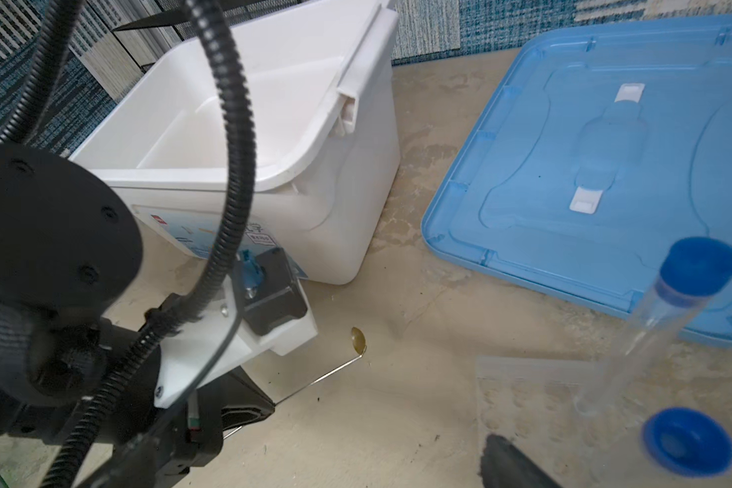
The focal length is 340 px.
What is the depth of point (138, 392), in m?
0.17
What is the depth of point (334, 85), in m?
0.23
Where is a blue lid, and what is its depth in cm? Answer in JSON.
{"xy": [687, 443], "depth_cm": 9.0}
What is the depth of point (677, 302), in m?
0.12
